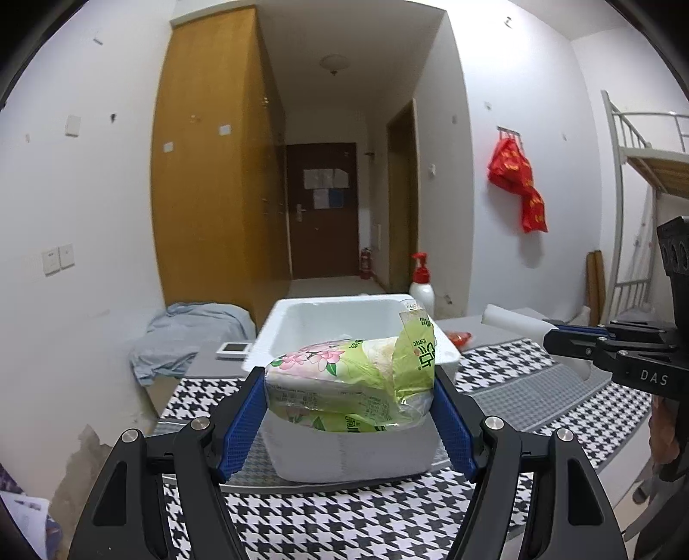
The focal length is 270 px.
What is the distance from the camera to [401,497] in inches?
8.78

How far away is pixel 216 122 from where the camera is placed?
1.081 metres

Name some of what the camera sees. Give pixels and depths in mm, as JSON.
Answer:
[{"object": "soft tissue pack", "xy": [349, 384], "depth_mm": 101}, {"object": "white foam box", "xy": [345, 457], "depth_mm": 227}]

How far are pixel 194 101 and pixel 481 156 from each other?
1685 mm

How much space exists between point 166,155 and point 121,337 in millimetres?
1016

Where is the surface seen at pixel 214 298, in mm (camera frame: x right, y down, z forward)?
(-764, -7, 1407)

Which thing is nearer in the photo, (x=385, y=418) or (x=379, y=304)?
(x=385, y=418)

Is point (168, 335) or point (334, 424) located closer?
point (334, 424)

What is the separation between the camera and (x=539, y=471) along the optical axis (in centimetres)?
5.4

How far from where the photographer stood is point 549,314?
1646mm

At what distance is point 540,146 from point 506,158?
47.6 centimetres

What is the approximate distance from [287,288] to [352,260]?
117.9 cm

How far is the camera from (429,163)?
175.5cm

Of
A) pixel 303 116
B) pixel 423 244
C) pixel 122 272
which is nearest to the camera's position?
pixel 122 272

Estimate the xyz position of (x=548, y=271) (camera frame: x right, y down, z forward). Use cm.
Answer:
(148.6, -21.2, 152.3)

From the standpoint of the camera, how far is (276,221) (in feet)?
8.465

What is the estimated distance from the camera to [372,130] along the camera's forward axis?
10.233 feet

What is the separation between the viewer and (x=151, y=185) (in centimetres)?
112.6
